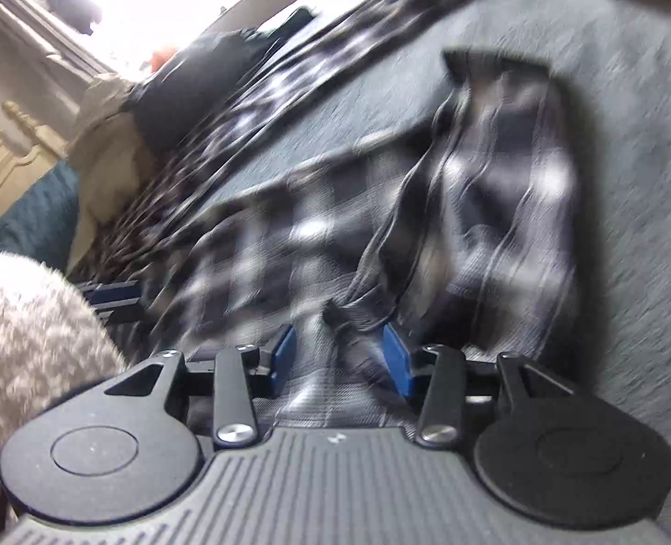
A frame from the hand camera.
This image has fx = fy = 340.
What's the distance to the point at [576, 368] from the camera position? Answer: about 8.9 cm
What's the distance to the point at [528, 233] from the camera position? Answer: about 11.5 cm
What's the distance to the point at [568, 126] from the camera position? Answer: about 12.6 cm
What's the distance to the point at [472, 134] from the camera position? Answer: about 15.7 cm
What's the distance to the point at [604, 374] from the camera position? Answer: about 8.3 cm
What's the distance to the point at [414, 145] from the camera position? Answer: about 18.5 cm
